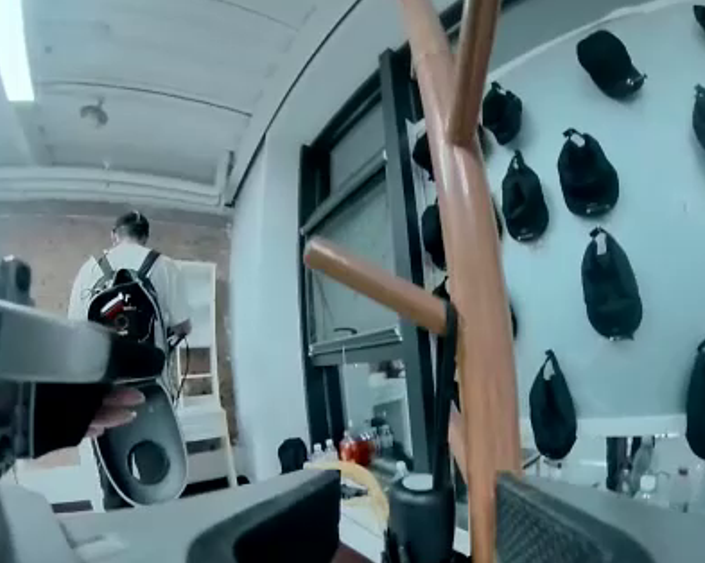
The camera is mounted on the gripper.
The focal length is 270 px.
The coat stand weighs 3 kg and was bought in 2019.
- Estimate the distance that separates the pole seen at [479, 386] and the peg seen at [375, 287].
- 72 millimetres
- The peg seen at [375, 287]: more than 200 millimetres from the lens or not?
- no
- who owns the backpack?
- Can't tell who owns it from the photo.
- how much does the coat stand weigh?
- The coat stand weighs 3 kg.
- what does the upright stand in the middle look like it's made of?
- Brown wood
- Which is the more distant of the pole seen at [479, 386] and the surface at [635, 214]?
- the surface at [635, 214]
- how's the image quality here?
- It's a bit soft and has a cool bluish-green tint.
